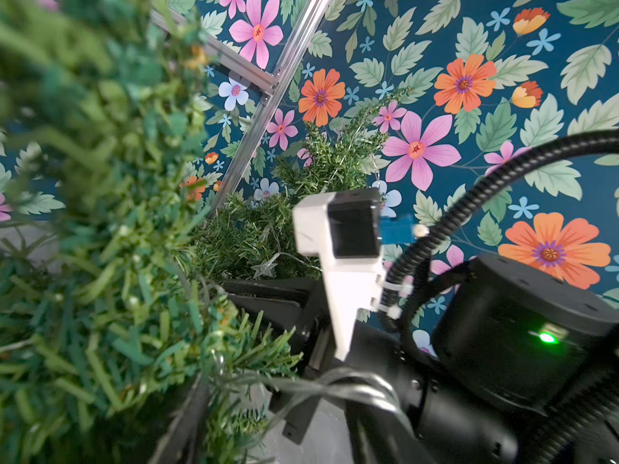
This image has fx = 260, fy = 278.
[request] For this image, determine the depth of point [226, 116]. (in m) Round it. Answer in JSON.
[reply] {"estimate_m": 0.61}
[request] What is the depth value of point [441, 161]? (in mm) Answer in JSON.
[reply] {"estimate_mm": 509}
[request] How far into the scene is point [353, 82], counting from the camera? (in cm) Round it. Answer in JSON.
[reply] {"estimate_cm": 58}
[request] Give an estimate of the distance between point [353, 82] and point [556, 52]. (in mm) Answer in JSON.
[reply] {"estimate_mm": 313}
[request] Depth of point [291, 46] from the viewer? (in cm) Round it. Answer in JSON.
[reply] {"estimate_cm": 60}
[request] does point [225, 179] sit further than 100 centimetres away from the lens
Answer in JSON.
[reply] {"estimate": false}
